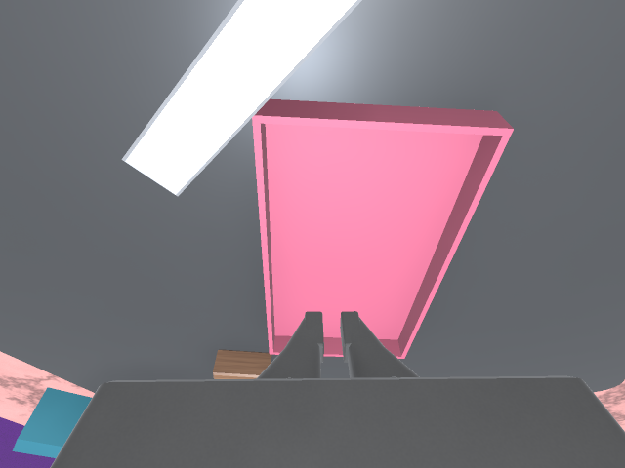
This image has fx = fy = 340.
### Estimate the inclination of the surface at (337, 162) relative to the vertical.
90 deg

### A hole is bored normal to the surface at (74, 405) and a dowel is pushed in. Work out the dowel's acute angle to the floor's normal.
90 deg

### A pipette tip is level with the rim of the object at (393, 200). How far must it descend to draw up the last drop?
1.3 cm

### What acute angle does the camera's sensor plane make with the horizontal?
42 deg

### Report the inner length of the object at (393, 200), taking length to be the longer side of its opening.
16.0 cm

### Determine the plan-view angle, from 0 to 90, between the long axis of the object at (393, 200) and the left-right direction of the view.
87 deg

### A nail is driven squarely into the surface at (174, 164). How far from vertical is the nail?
0 deg

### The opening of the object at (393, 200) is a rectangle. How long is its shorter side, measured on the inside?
8.6 cm

